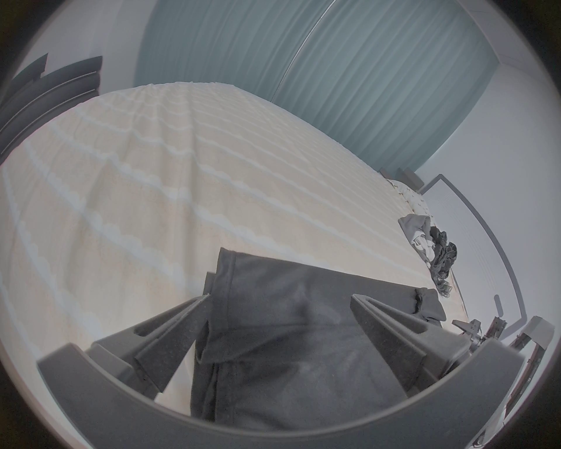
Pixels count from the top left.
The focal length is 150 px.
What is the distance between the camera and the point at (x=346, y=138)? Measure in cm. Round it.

124 centimeters

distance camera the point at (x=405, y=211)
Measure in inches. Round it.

30 inches

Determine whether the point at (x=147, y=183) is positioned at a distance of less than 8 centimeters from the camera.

No

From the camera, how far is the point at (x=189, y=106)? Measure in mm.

300 millimeters

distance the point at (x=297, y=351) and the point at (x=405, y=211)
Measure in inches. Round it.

41 inches

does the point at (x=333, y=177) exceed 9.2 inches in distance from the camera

Yes

